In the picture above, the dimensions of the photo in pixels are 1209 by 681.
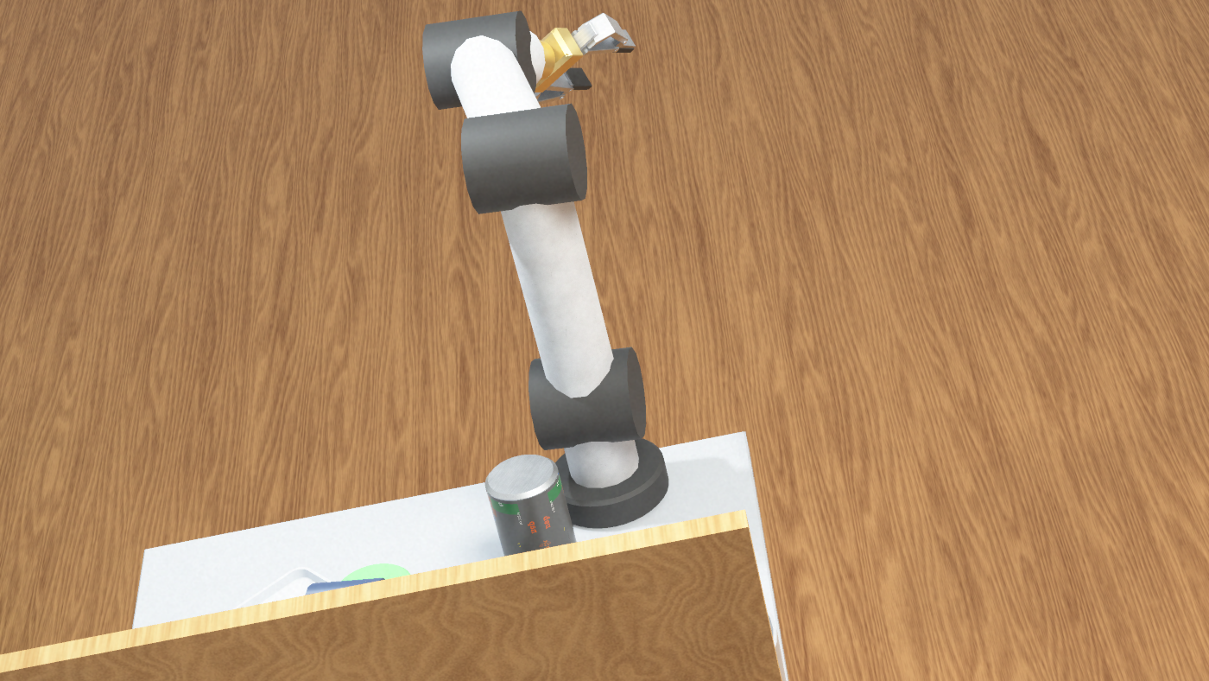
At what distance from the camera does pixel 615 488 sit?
277.8cm

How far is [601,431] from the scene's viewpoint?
2.73 m

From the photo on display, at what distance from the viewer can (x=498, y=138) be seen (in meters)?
2.56

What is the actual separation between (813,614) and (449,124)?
1.84 meters

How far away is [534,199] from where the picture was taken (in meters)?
2.58

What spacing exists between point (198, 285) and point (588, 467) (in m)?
2.46

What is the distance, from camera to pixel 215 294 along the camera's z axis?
5.07m

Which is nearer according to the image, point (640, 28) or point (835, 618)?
point (835, 618)

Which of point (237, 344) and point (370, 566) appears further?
point (237, 344)

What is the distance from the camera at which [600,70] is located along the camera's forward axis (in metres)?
5.53

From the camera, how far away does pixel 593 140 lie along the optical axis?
527.9 cm

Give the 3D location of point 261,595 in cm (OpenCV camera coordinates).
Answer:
(-35.0, 25.9, 278.9)

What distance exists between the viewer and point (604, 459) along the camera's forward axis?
2.77 m

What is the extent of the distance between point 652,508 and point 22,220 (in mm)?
2986

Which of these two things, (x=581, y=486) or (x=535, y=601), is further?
(x=581, y=486)

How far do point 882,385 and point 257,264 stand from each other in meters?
1.35

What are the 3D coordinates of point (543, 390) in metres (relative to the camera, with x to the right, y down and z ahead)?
(-0.061, 0.050, 2.731)
